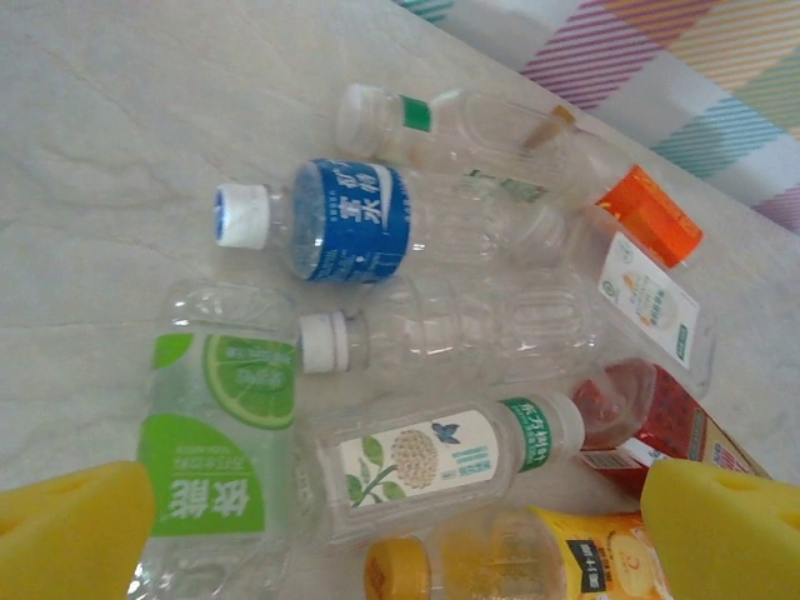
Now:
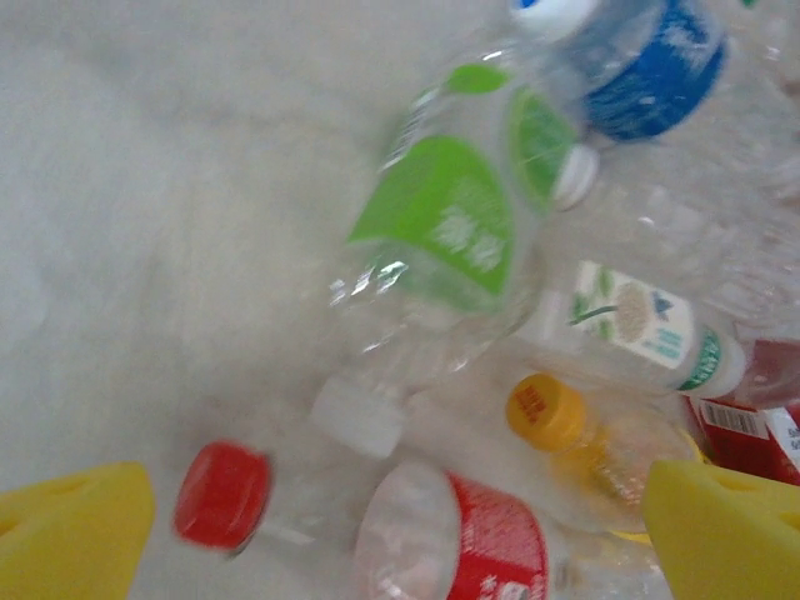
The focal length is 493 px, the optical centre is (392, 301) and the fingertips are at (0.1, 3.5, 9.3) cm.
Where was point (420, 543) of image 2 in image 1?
out of view
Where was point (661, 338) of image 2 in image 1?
[460, 460]
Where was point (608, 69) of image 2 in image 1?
[311, 253]
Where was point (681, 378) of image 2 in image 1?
[506, 478]
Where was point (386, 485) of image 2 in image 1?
out of view
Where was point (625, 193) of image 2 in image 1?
[383, 334]
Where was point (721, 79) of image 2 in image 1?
[413, 213]
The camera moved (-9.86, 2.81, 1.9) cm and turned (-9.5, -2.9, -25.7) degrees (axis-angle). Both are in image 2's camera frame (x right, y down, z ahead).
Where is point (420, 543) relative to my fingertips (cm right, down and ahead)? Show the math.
Match in image 1: out of view, so can't triangulate
Depth ≈ 16.1 cm
Right of the camera = (x − centre x) × depth ÷ focal length = (420 − 392) × 16.1 ÷ 493 = 0.9 cm
Down from the camera = (y − centre y) × depth ÷ focal length = (543 − 301) × 16.1 ÷ 493 = 7.9 cm
Offset = (right, down, depth) − fingertips = (0.9, 7.9, 16.1) − (0.1, 3.5, 9.3) = (0.8, 4.4, 6.8) cm
Between the fingers? no
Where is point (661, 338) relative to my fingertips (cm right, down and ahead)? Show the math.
Match in image 1: (460, 460)
Lens distortion: small
Without the rotation = (460, 460) rotated by (9.5, 2.9, 25.7) degrees = (426, 395)
Shift in x = 426 − 661 = -235 px
Pixels from centre = 426 − 392 = 34 px
Depth = (focal length × move right − pixels from centre × move ahead) ÷ shift = (493 × (-9.86) − 34 × 1.9) ÷ (-235) = (-4860.98 − 64.6) ÷ (-235) = -4925.58 ÷ (-235) = 21.0 cm
Right of the camera = (x − centre x) × depth ÷ focal length = (661 − 392) × 21.0 ÷ 493 = 11.5 cm
Down from the camera = (y − centre y) × depth ÷ focal length = (338 − 301) × 21.0 ÷ 493 = 1.6 cm
Offset = (right, down, depth) − fingertips = (11.5, 1.6, 21.0) − (0.1, 3.5, 9.3) = (11.4, -1.9, 11.7) cm
Between the fingers? no
